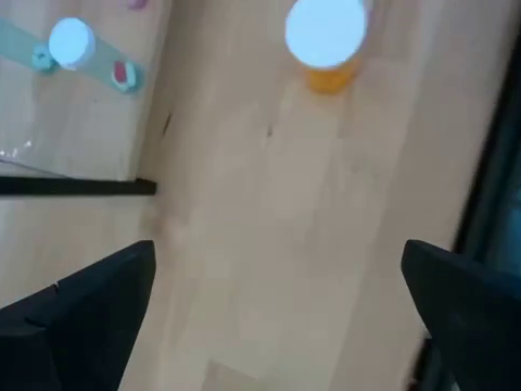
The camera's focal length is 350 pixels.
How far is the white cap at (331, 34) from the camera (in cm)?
19.5
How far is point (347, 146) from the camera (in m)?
0.262
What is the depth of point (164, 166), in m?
0.298
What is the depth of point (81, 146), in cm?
26.7
